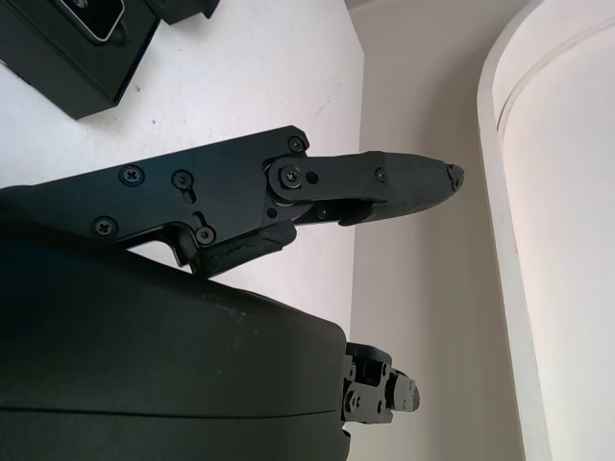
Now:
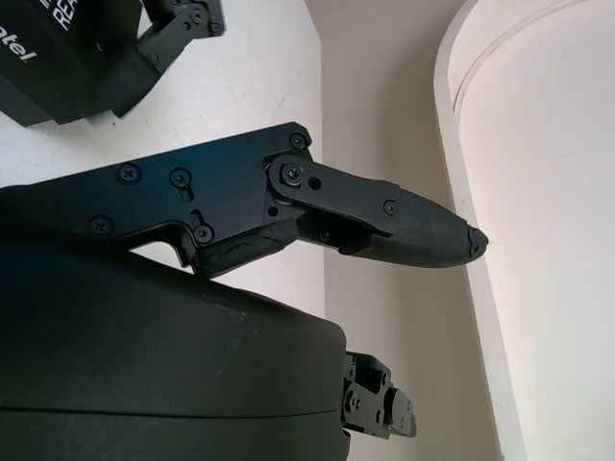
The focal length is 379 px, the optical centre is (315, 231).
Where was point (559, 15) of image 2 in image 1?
out of view
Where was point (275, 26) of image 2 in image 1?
[318, 38]
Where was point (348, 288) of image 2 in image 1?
[375, 299]
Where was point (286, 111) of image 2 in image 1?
[323, 119]
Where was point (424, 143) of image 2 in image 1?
[463, 157]
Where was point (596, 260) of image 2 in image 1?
out of view
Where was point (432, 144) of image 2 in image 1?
[472, 158]
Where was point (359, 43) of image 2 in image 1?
[404, 56]
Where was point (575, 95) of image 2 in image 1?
out of view
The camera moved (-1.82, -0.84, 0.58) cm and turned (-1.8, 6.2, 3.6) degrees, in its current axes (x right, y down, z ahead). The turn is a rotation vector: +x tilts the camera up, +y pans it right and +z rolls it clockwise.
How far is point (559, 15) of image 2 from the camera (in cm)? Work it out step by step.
Match in image 1: out of view, so can't triangulate
Depth by eye ≈ 84.4 cm
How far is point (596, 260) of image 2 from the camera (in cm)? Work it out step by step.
Match in image 1: out of view, so can't triangulate
Depth by eye ≈ 63.1 cm
